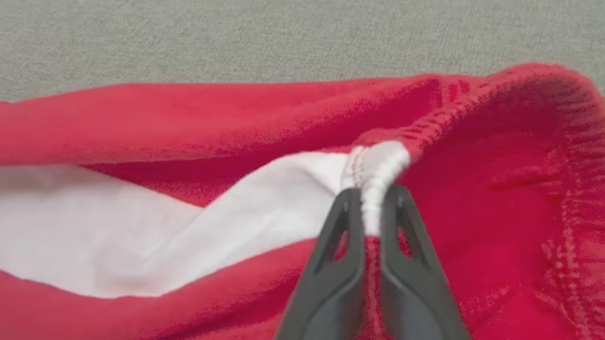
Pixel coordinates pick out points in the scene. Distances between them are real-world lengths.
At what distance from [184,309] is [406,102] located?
78 mm

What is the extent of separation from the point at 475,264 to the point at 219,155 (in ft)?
0.255

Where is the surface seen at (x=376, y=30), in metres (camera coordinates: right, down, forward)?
(0.038, -0.073, 0.239)

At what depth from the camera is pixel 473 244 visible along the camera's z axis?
0.123 metres

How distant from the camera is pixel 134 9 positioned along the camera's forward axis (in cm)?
32.0

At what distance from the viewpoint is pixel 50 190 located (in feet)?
0.551

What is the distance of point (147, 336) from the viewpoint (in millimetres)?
125

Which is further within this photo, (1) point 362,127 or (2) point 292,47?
(2) point 292,47

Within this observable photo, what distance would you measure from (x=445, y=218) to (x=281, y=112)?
55 mm

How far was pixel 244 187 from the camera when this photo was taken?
5.15 inches

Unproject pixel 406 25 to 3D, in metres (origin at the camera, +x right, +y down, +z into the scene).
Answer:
(0.053, -0.075, 0.236)

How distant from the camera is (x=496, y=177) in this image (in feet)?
0.392

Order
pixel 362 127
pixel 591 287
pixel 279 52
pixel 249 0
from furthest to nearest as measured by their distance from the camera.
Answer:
pixel 249 0 → pixel 279 52 → pixel 362 127 → pixel 591 287

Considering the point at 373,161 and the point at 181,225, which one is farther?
the point at 181,225

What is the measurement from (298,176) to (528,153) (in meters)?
0.060

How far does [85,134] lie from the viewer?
14.8 cm

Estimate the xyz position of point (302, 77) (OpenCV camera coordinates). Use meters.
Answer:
(0.000, -0.044, 0.227)

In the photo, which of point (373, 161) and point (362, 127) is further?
point (362, 127)

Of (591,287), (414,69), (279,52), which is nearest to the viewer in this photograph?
(591,287)

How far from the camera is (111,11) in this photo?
1.064ft

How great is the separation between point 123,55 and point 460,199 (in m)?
0.226

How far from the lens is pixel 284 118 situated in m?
0.133
